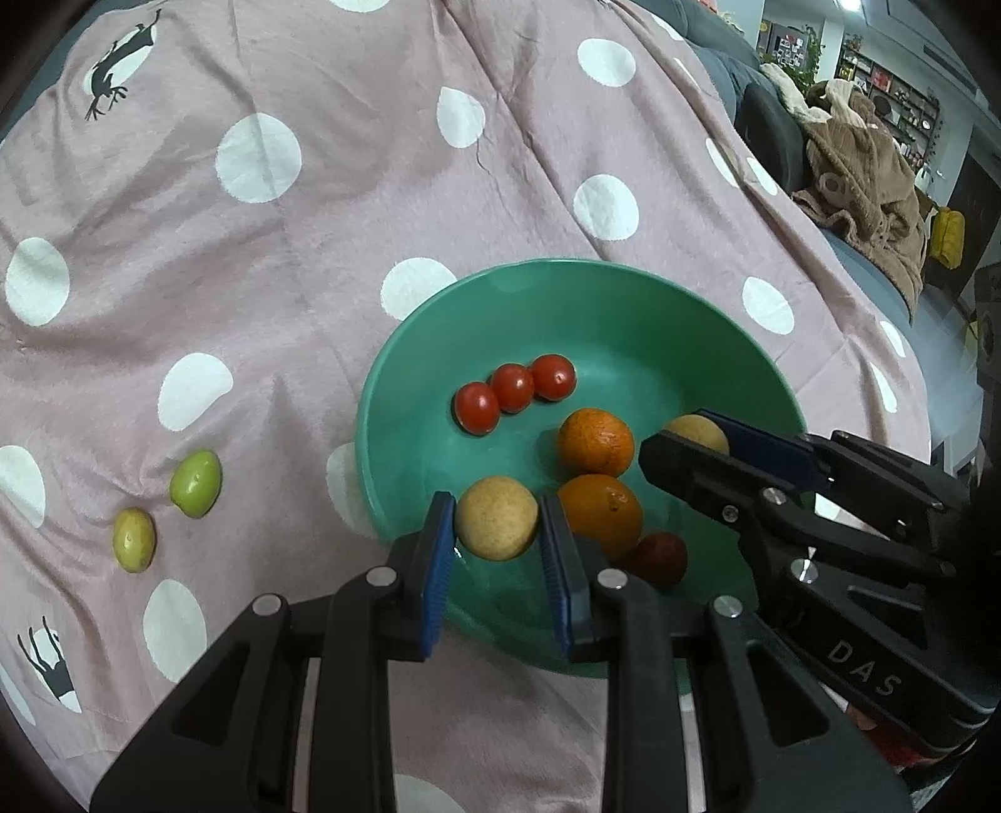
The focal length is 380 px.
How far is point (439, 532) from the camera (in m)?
0.095
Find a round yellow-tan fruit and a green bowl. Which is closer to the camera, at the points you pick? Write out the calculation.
Round yellow-tan fruit: at (497, 527), depth ≈ 10.3 cm
Green bowl: at (625, 293), depth ≈ 21.5 cm
Comparison: 10.3 < 21.5
Closer to the camera: round yellow-tan fruit
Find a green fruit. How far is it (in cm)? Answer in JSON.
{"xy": [195, 483], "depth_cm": 17.9}
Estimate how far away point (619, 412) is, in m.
0.238
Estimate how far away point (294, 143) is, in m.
0.202
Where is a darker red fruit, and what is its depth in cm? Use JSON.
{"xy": [659, 558], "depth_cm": 16.1}
